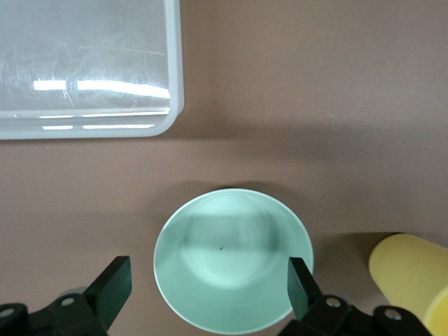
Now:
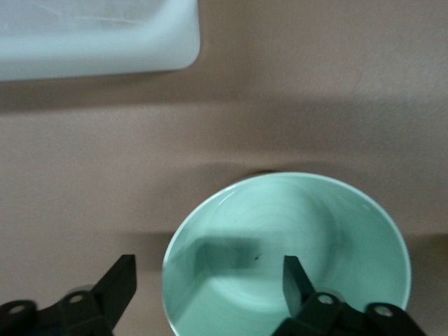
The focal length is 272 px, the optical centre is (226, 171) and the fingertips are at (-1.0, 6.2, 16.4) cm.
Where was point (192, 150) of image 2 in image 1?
[177, 172]
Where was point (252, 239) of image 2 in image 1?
[218, 234]
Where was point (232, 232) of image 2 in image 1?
[204, 227]
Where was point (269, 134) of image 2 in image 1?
[230, 162]
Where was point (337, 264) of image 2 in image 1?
[277, 253]
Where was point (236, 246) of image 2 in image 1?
[207, 238]
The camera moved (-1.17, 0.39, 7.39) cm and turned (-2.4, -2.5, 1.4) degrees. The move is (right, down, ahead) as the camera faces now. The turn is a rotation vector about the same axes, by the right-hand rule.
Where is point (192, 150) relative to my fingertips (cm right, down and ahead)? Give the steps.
In image 1: (177, 172)
Lens distortion: small, but the shift is too small to rely on once the turn is undone
Depth: about 16.0 cm
Right of the camera = (x - centre x) * depth / focal length = (192 - 226) * 16.0 / 272 = -2.0 cm
Down from the camera = (y - centre y) * depth / focal length = (150 - 171) * 16.0 / 272 = -1.2 cm
From the fingertips = (right, down, depth) - fingertips = (-2.0, -1.2, 16.0) - (-1.0, 6.2, 16.4) = (-1.0, -7.4, -0.4) cm
If I closed now, would that point be between the fingertips? no
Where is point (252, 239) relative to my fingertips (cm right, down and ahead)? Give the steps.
In image 1: (218, 234)
Lens distortion: small
With the camera's turn undone = (218, 234) rotated by (2.4, 2.5, -1.4) degrees = (231, 222)
Shift in x = 231 - 252 = -21 px
Pixels from centre = 231 - 226 = 5 px
Depth = (focal length * move right - pixels from centre * move ahead) / shift = (272 * (-1.17) - 5 * 7.39) / (-21) = (-318.24 - 36.95) / (-21) = -355.19 / (-21) = 16.9 cm
Right of the camera = (x - centre x) * depth / focal length = (252 - 226) * 16.9 / 272 = 1.6 cm
Down from the camera = (y - centre y) * depth / focal length = (239 - 171) * 16.9 / 272 = 4.2 cm
From the fingertips = (right, down, depth) - fingertips = (1.6, 4.2, 16.9) - (-1.0, 6.2, 16.4) = (2.6, -2.0, 0.5) cm
If I closed now, would that point be between the fingertips? no
